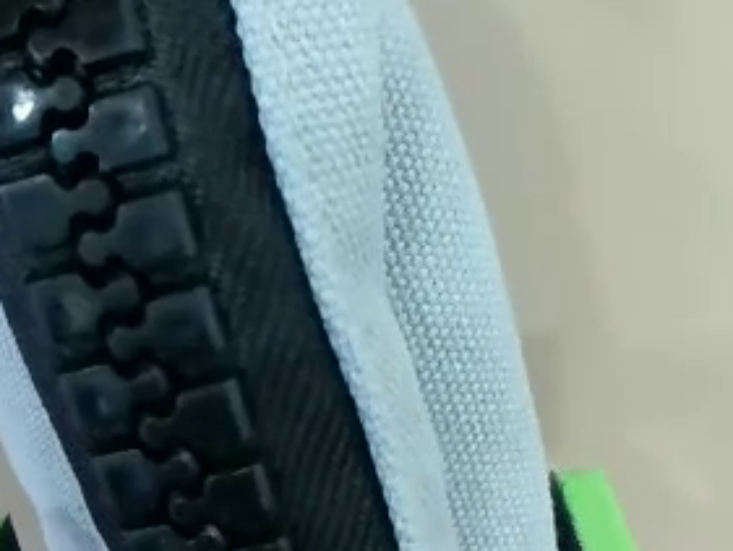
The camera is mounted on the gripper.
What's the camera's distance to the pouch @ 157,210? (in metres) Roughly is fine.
0.07 m

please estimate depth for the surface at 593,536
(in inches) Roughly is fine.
5 in

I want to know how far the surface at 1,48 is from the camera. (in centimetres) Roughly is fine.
7 cm

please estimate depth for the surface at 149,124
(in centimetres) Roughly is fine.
7 cm

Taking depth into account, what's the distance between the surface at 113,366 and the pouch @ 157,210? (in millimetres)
14 mm

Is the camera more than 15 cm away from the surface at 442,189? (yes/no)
No

